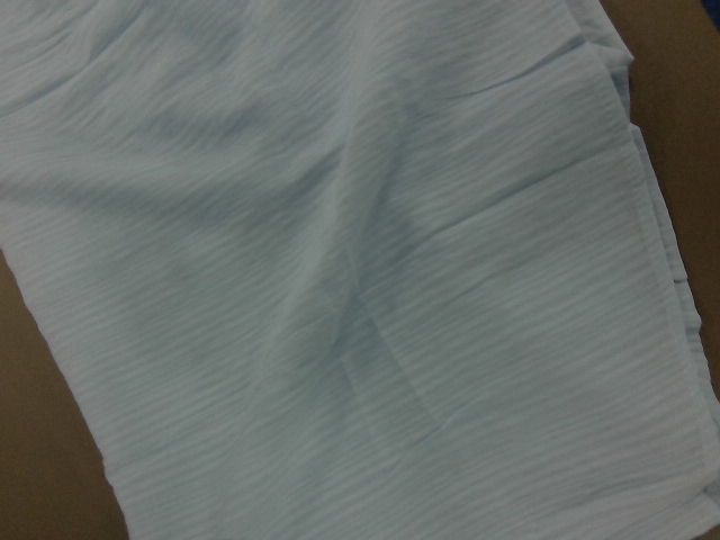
Question: is the spot at (683,264) closer than 5.7 inches to the camera
Write 1 for yes and 0 for no.
Answer: 0

Question: Could you estimate how far the spot at (414,80) is from the camera in inches? No need to be exact. Tell me briefly.
Answer: 11 inches.

Question: i need the depth for the spot at (614,18)
Measure in inches. No need to be exact. Tell me briefly.
Answer: Close to 10 inches.

Question: How far off is the spot at (370,347) from whoever took this picture in inches? No need to be exact. Tell me briefly.
Answer: Depth: 11 inches.

Question: Is the spot at (272,298) less than 6.1 inches from the camera? Write 1 for yes and 0 for no.
Answer: 0

Question: Depth to the spot at (416,360), please. Measure in inches. No need to be exact. Tell me briefly.
Answer: Around 11 inches.

